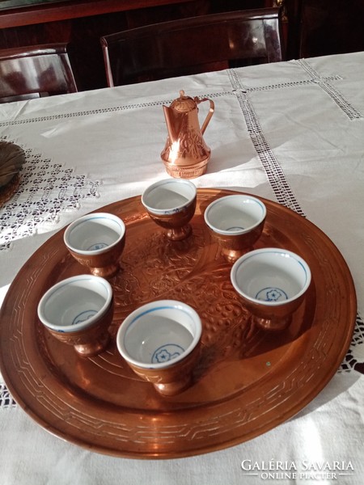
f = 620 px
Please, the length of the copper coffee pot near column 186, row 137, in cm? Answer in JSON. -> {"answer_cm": 11.3}
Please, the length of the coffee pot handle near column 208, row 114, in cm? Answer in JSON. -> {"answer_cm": 4.7}
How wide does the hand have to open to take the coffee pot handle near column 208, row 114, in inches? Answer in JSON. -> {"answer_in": 1.0}
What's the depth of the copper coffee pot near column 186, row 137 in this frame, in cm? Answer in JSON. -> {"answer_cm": 79.7}
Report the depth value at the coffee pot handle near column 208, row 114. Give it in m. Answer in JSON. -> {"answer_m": 0.837}
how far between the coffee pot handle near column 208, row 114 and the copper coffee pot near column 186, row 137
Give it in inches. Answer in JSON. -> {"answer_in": 2.5}
